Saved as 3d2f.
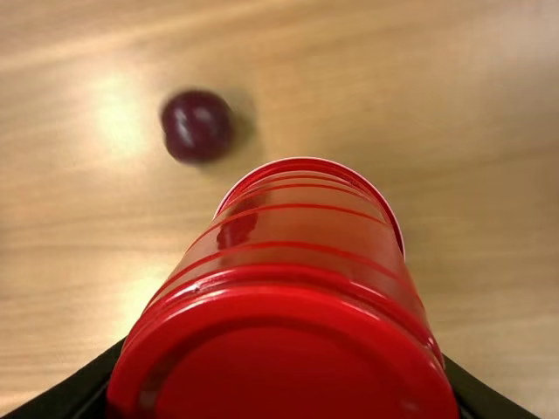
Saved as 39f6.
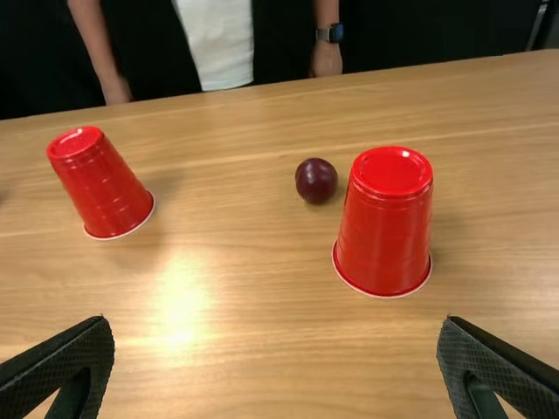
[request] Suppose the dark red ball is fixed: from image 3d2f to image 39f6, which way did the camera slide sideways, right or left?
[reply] Left.
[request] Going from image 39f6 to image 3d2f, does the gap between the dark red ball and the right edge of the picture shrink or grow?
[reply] Grow.
